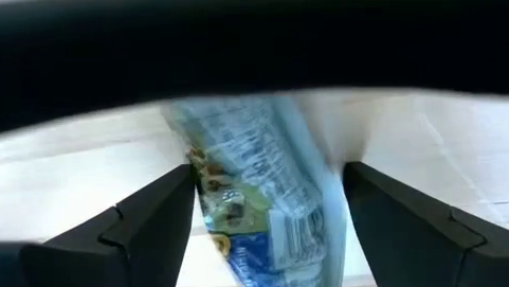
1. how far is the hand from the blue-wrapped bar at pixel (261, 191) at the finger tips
0.7 cm
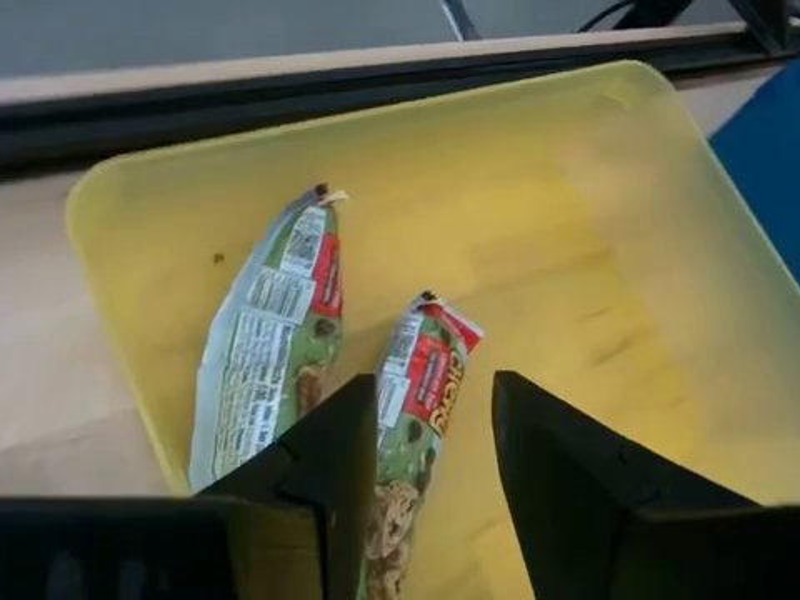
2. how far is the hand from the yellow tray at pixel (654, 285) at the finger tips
22.4 cm
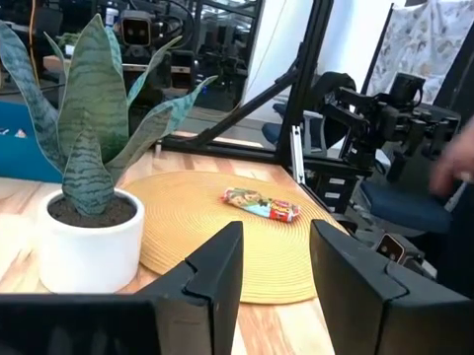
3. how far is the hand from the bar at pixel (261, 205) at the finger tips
42.8 cm
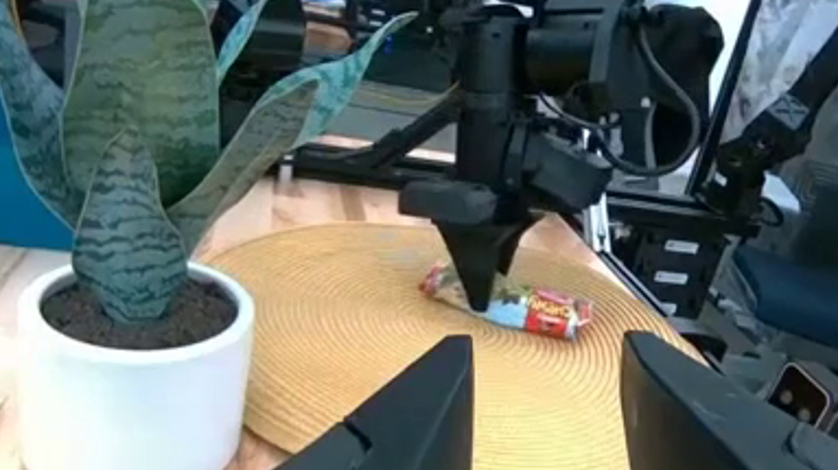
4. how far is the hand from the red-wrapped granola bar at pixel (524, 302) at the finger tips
42.6 cm
